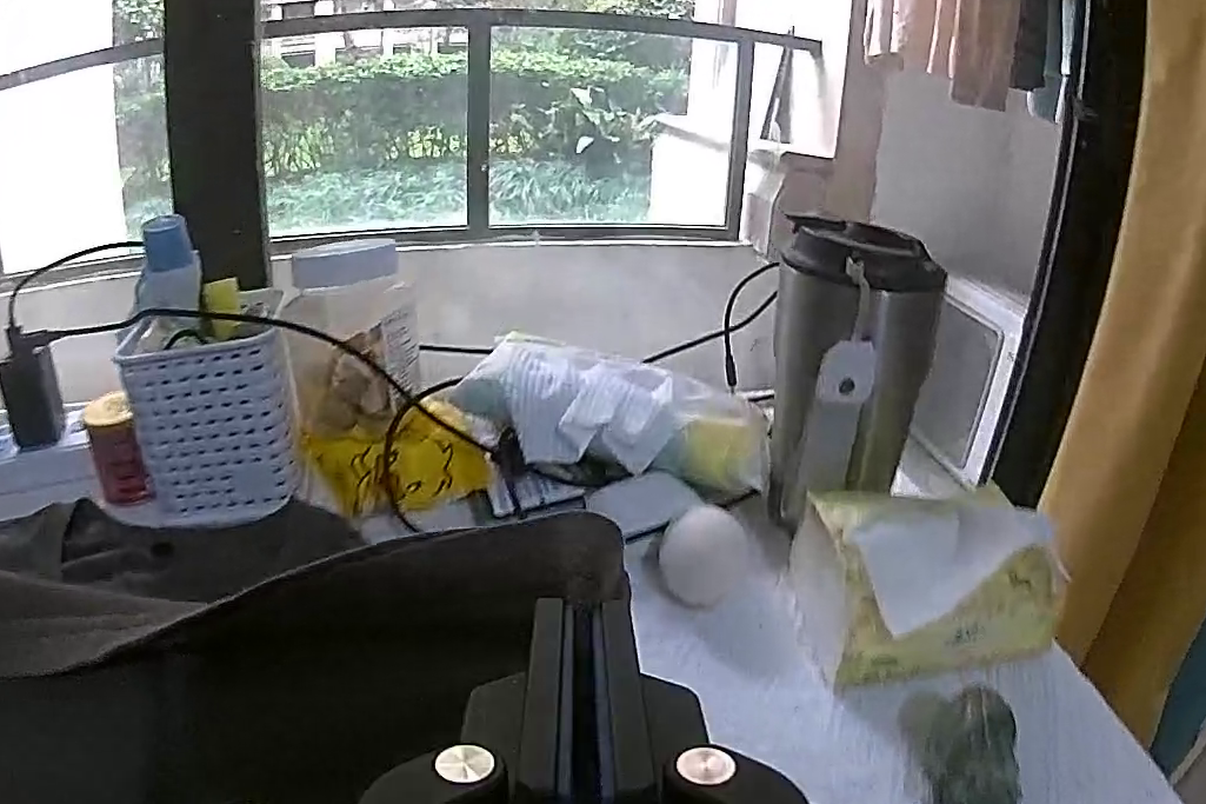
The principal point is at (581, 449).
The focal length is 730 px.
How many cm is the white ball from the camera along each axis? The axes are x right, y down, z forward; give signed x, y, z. (5.8, 5.4, 32.1)
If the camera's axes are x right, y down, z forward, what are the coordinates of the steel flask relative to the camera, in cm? (12.9, -2.7, 31.4)
